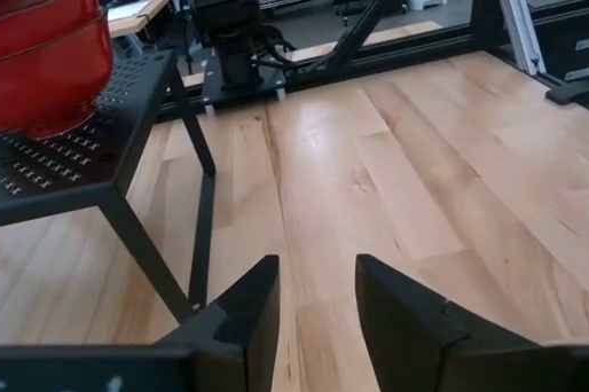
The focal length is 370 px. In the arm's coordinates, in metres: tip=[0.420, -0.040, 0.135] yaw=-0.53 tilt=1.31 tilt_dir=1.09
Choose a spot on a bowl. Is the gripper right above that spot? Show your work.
Bowl: pixel (26, 93)
Spot straight below the gripper: below the image
Offset right in the image ≈ -0.146 m
Offset up in the image ≈ 0.122 m
Image right, in the arm's axes = (cos(yaw), sin(yaw)) = (cos(-0.53), sin(-0.53)) = (0.863, -0.506)
Image up, in the arm's axes = (-sin(yaw), cos(yaw)) = (0.506, 0.863)
Move = offset right · image right + offset up · image up = -0.146 · (0.863, -0.506) + 0.122 · (0.506, 0.863) = (-0.064, 0.179) m
Target = tip + move = (0.420, -0.040) + (-0.064, 0.179) = (0.356, 0.139) m
Length of the move = √((-0.064)² + 0.179²) = 0.190 m
Lined up (within 0.02 m)? 0.190 ≥ 0.02, so no
